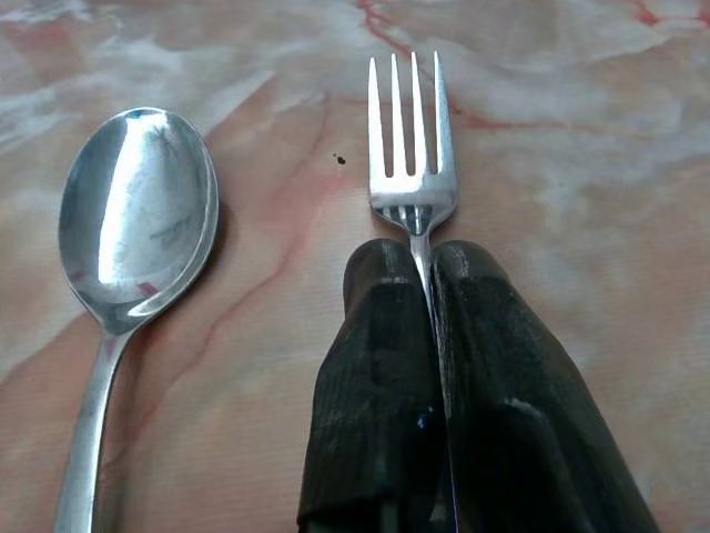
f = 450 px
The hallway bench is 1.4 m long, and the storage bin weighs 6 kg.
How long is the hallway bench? The hallway bench is 1.4 m long.
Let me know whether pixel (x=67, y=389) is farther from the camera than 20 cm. No.
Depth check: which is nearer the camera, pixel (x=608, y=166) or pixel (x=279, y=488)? Pixel (x=279, y=488).
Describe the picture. A shiny metal spoon and a fork are on a pinkish, marble-patterned surface, with two black gripper fingers around the fork's handle.
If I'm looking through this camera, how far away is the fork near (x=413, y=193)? 13.0 cm.
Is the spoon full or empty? It's empty.
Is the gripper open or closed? The gripper is closed on the fork's handle.
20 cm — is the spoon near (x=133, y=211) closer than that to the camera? Yes.
